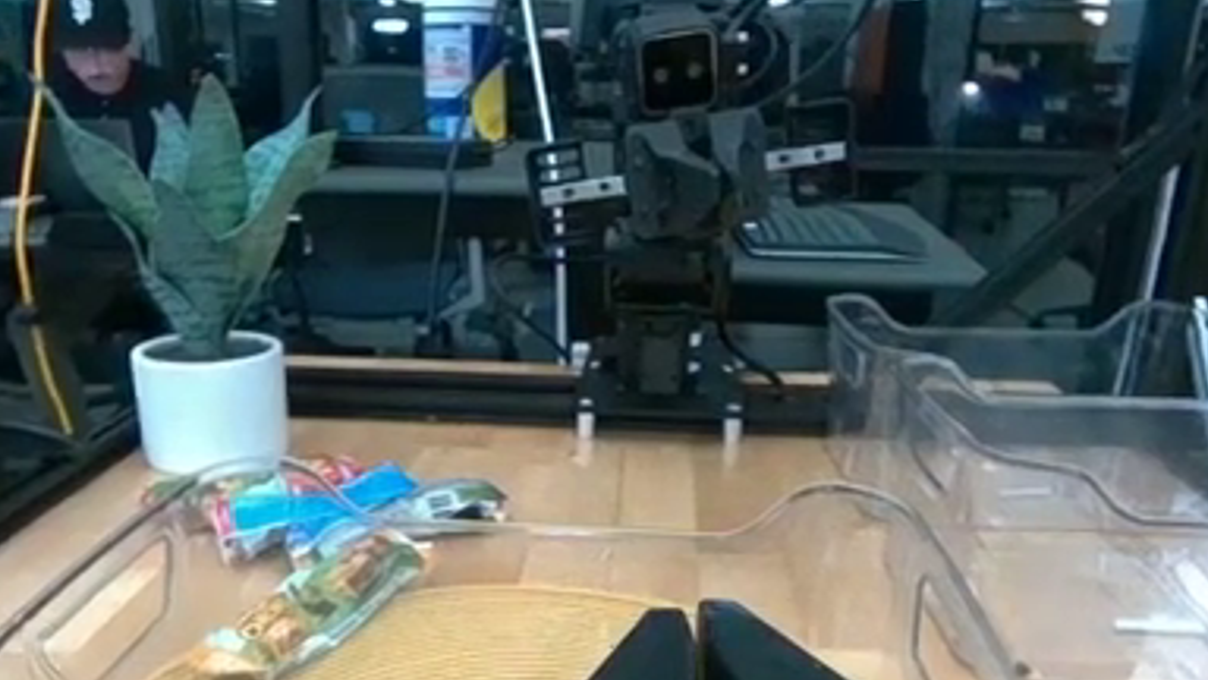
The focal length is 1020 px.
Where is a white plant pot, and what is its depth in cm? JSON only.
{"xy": [209, 401], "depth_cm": 65.1}
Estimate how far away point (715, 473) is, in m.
0.689
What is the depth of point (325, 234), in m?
1.121
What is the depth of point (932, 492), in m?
0.487
